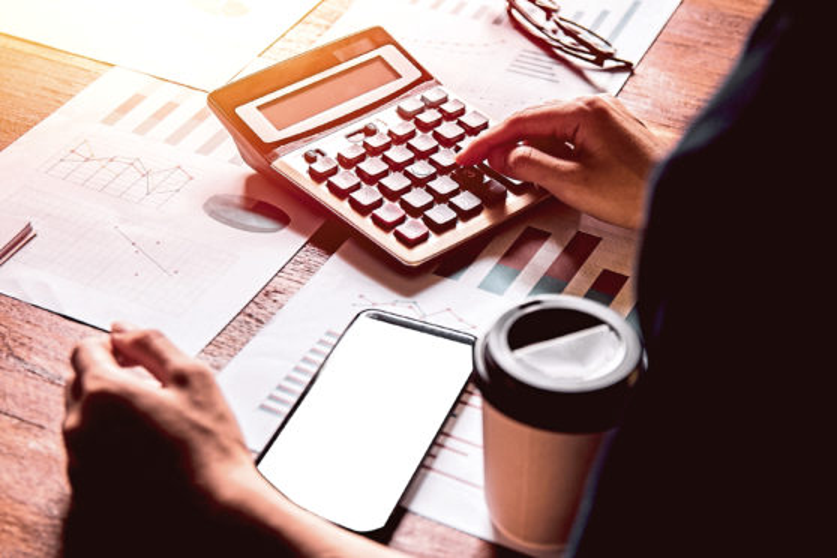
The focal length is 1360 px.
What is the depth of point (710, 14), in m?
1.067
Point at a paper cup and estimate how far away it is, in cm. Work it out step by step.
Location: (549, 410)
Endpoints: (519, 545), (573, 299)
Span in pixels = √((573 - 519)² + (545 - 299)²) = 252 px
True span ≈ 11.7 cm
Distance from the camera = focal length · true span / span in pixels = 1360 · 11.7 / 252 = 63.1 cm
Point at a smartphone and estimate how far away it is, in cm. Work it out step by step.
Location: (368, 419)
Endpoints: (303, 507), (437, 326)
Span in pixels = √((437 - 303)² + (507 - 326)²) = 225 px
True span ≈ 12.1 cm
Distance from the camera = focal length · true span / span in pixels = 1360 · 12.1 / 225 = 73.1 cm
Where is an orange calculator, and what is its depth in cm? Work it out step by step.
Location: (371, 144)
Endpoints: (245, 78), (509, 216)
Span in pixels = √((509 - 245)² + (216 - 78)²) = 298 px
True span ≈ 19.3 cm
Distance from the camera = focal length · true span / span in pixels = 1360 · 19.3 / 298 = 88.1 cm
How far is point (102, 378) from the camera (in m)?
0.691
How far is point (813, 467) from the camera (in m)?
0.541
